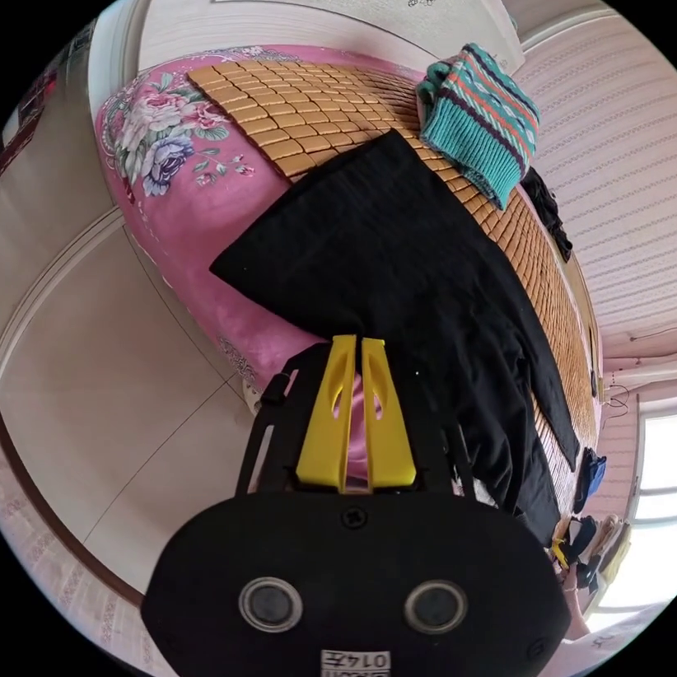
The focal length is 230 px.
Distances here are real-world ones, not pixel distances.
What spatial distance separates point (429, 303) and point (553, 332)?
481mm

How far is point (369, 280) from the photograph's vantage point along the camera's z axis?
0.186 metres

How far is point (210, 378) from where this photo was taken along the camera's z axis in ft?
1.828

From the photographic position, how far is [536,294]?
383 mm

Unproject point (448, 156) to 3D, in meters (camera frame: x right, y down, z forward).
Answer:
(0.185, -0.323, 0.301)

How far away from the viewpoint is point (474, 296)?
237 millimetres

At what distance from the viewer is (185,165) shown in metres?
0.140

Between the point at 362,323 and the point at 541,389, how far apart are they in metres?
0.361

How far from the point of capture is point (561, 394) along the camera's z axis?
0.380 meters

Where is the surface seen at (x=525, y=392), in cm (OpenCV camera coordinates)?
(25.7, 7.7, 24.9)

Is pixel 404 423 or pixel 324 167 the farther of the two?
pixel 324 167

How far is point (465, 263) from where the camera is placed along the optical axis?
24.2 centimetres

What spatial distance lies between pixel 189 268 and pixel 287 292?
0.088 meters

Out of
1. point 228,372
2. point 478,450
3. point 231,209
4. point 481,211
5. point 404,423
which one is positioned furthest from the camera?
point 228,372

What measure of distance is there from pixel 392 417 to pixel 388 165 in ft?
0.874

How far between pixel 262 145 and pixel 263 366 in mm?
199

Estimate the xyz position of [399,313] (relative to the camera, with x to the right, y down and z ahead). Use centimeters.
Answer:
(5.1, -2.1, 19.1)

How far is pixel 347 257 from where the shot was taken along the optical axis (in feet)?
0.597

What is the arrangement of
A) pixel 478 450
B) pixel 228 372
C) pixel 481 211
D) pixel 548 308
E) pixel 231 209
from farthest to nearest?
pixel 228 372
pixel 548 308
pixel 481 211
pixel 478 450
pixel 231 209

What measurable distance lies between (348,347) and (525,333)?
0.320 m

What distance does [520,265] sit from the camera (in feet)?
1.195

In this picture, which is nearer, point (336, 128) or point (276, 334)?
point (276, 334)

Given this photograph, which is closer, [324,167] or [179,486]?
[324,167]
